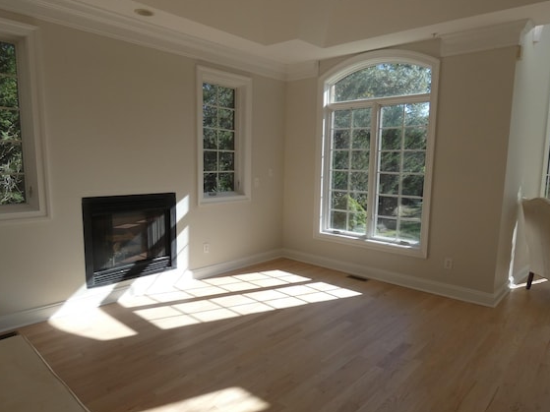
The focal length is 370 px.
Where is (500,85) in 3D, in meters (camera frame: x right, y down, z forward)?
(2.16, -1.16, 3.53)

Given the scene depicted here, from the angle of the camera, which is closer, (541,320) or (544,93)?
(541,320)

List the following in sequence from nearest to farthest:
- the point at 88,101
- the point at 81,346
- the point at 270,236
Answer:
the point at 81,346
the point at 88,101
the point at 270,236

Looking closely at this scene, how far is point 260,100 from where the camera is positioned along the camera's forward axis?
492 centimetres

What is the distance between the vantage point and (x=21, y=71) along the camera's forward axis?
302 centimetres

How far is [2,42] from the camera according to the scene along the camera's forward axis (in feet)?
9.78

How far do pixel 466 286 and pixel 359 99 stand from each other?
8.18 feet

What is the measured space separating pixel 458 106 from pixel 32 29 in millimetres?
3921

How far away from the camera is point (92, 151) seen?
3358 mm

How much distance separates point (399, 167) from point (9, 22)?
3923 mm

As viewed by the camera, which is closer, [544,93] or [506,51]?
[506,51]

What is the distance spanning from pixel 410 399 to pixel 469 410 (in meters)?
0.32

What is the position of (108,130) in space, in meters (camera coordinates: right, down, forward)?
(-1.56, -0.71, 3.44)

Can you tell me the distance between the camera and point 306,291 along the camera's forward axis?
4.05 metres

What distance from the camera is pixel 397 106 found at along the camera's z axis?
431cm

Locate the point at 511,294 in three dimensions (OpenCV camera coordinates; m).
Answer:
(2.58, 0.97, 3.99)

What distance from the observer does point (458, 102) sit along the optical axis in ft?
12.4

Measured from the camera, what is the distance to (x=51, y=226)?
3153 mm

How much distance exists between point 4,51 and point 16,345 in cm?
242

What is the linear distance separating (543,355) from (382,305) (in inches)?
52.4

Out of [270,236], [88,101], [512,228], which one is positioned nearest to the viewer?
[88,101]

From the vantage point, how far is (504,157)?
140 inches
